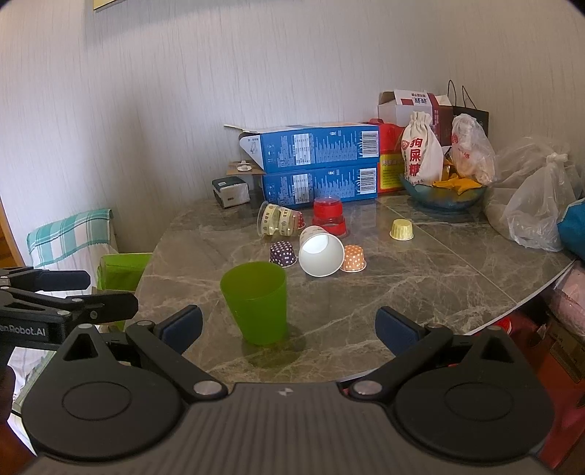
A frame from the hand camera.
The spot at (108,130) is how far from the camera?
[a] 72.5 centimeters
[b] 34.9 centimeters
[a]
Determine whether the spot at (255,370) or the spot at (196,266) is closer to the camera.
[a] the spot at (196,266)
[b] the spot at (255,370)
[b]
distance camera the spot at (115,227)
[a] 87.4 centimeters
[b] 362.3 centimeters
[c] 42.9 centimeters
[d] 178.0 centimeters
[a]
